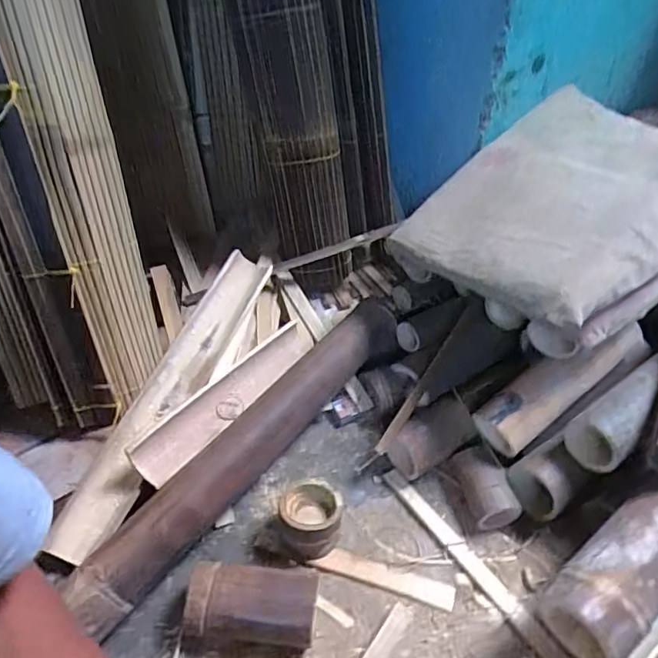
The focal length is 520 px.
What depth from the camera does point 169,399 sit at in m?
0.692

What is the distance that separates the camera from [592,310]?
55.5cm

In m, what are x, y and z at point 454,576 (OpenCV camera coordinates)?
(0.150, 0.296, 0.619)

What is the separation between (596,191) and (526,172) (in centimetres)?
9.2

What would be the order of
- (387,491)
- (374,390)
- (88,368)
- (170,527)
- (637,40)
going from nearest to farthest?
(170,527) → (88,368) → (387,491) → (374,390) → (637,40)

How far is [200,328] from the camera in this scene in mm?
744

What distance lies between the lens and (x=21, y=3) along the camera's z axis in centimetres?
51.7

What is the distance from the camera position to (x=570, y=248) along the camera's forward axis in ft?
1.950

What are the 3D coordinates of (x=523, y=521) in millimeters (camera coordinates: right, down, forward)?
(245, 242, 652)

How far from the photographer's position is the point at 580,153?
0.698m

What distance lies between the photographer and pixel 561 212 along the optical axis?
24.81 inches

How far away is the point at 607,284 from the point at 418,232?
9.32 inches

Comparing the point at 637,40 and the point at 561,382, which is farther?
the point at 637,40

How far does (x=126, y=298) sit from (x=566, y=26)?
2.483 feet

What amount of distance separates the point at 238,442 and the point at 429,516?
26.6 centimetres

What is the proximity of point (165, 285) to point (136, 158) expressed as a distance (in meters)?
0.473

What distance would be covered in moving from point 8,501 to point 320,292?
2.249 feet

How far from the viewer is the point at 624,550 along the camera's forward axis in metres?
0.506

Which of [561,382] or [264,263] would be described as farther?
[264,263]

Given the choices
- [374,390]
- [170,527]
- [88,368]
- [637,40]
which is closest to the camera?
[170,527]

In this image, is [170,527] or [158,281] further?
[158,281]

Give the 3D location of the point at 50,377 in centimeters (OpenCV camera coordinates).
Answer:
(-34.5, 6.0, 64.4)

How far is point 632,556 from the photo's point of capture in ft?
1.648
